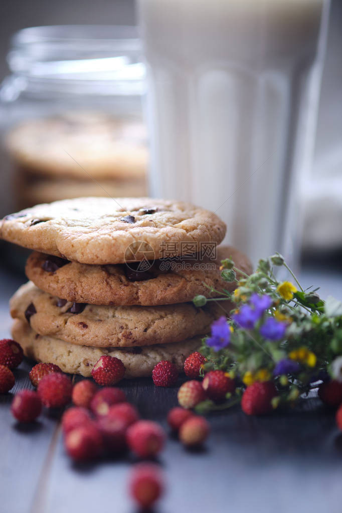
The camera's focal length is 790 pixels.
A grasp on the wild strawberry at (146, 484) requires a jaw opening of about 1.2 centimeters.
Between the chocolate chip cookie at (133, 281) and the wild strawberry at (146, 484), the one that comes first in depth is the wild strawberry.
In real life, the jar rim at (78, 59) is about 7.3 centimeters long.
